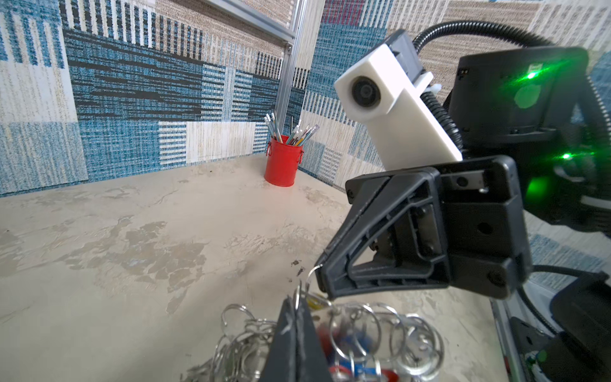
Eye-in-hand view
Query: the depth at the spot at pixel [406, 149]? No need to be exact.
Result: 15 cm
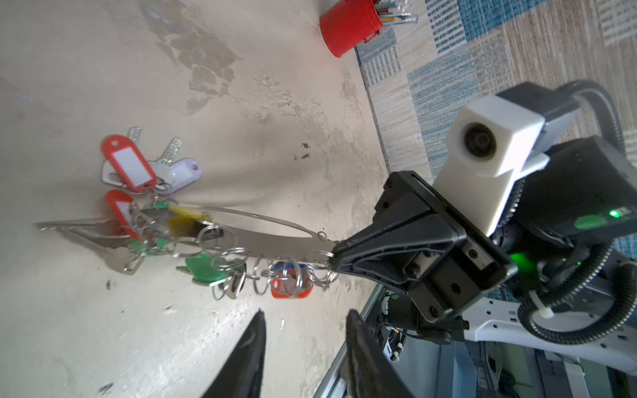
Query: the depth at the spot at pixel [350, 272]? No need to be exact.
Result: 16 cm
